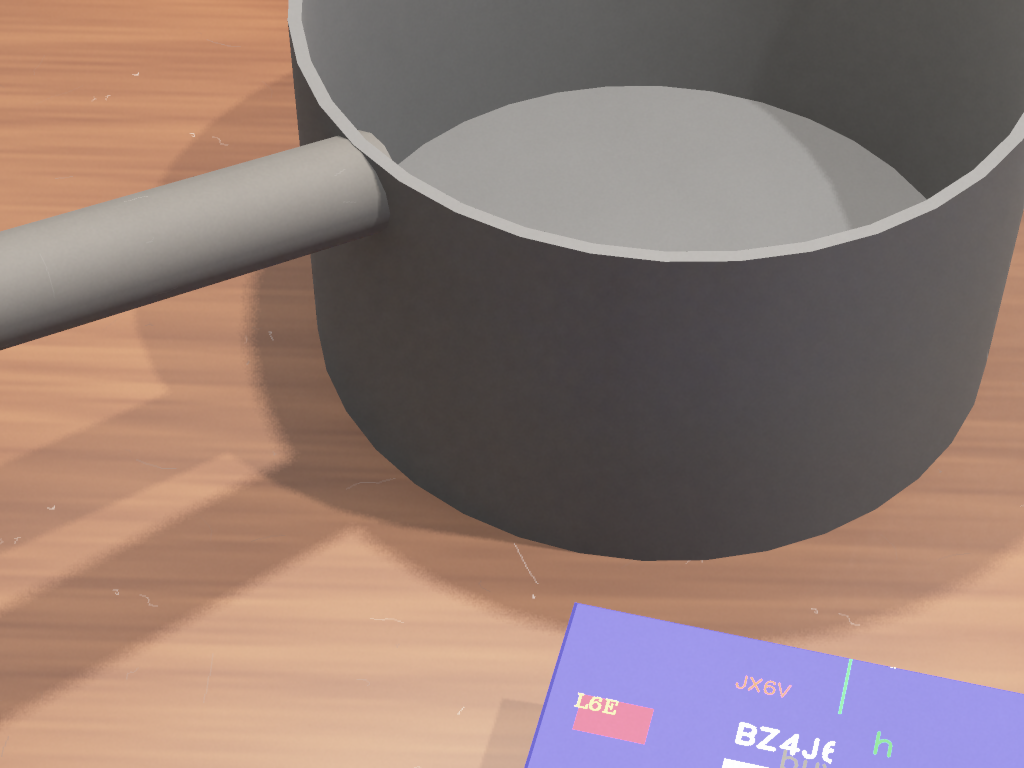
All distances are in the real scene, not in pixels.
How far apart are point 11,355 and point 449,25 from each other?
13.8cm

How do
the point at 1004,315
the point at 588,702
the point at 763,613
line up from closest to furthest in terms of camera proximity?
the point at 588,702 → the point at 763,613 → the point at 1004,315

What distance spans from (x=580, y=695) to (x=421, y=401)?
0.302 ft

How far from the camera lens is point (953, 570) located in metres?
0.59

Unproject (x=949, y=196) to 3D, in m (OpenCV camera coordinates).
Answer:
(0.089, -0.038, 0.535)

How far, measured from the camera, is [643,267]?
523mm

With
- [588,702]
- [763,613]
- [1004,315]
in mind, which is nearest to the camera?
[588,702]

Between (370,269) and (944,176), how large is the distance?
168 mm

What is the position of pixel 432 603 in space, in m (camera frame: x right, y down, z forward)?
(-0.018, 0.049, 0.582)

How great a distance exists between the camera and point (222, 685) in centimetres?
56.5

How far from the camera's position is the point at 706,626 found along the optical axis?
22.76 inches

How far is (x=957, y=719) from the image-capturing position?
1.692 feet

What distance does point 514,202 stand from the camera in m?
0.67

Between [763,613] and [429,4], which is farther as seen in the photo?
[429,4]

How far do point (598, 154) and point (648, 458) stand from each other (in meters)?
0.14

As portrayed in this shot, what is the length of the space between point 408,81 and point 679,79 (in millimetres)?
79

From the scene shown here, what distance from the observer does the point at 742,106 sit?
2.278 feet

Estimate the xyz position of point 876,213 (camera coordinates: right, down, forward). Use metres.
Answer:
(0.092, -0.043, 0.666)

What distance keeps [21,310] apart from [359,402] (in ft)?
0.42

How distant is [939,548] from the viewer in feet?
1.95

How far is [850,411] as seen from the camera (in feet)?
1.86

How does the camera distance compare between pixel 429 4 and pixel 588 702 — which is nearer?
pixel 588 702
